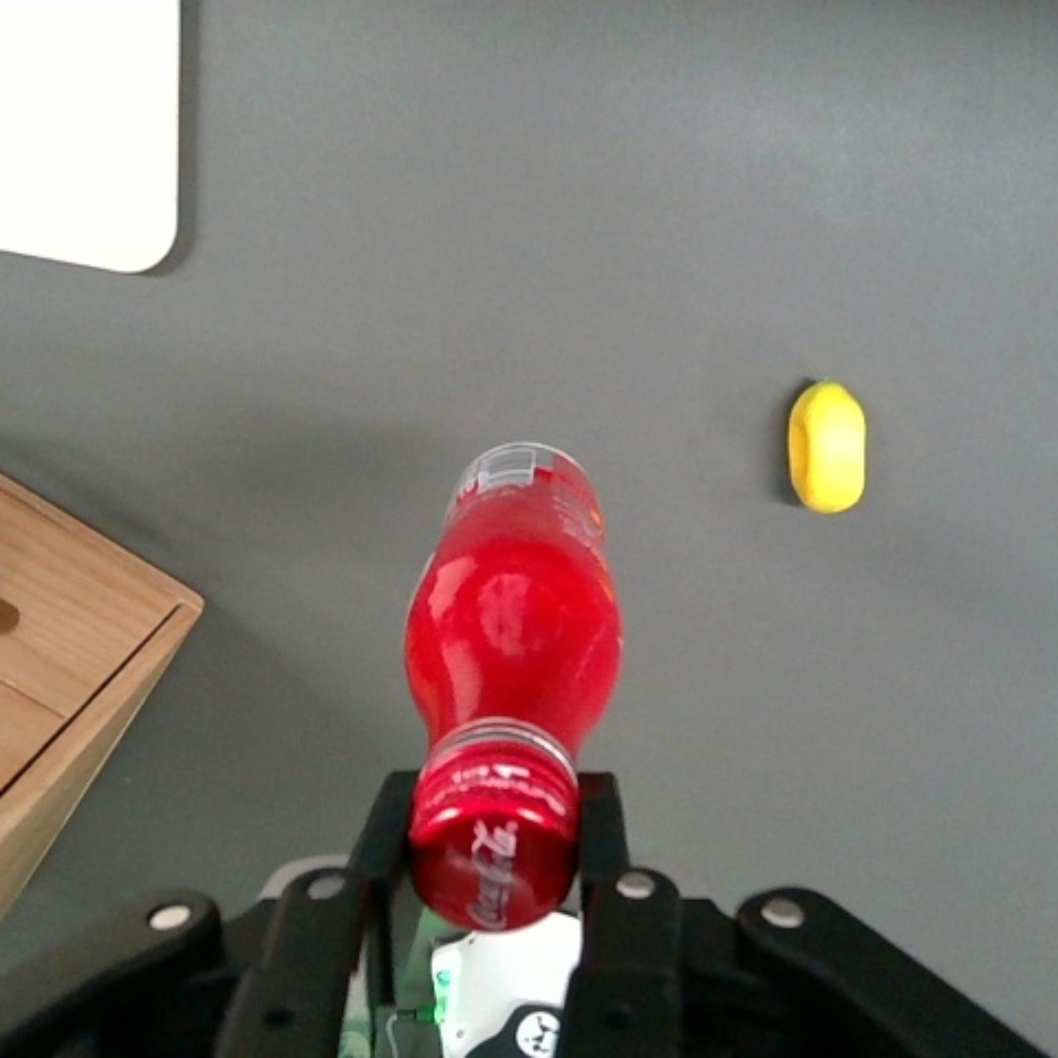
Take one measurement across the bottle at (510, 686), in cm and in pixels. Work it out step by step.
Physical span: about 4.3 cm
Edges: (411, 686), (613, 686)
Apparent span = 613 - 411 = 202 px
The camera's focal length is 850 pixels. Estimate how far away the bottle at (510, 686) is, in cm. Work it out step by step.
Distance = focal length * physical span / apparent span = 850 * 4.3 / 202 = 18.1 cm
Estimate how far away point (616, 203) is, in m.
0.517
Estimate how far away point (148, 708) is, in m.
0.661
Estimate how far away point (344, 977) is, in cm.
9.3
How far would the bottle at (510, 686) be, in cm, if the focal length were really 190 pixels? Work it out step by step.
Distance = focal length * physical span / apparent span = 190 * 4.3 / 202 = 4.0 cm
